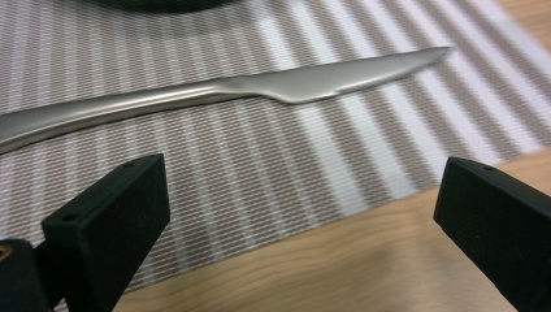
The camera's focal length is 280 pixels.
* **the steel knife at pixel (x=260, y=91) range from camera:** 133 mm
* **point (x=163, y=107) range from camera:** 129 mm
* **point (x=194, y=82) range from camera:** 133 mm
* **the grey striped placemat at pixel (x=273, y=170) range from camera:** 119 mm
* **point (x=316, y=294) range from camera:** 99 mm
* **point (x=510, y=284) range from camera:** 65 mm
* **Euclidean distance the steel knife at pixel (x=260, y=91) to point (x=194, y=82):** 32 mm
* **estimated 3D distance, point (x=163, y=107) to the grey striped placemat at pixel (x=273, y=170):** 59 mm
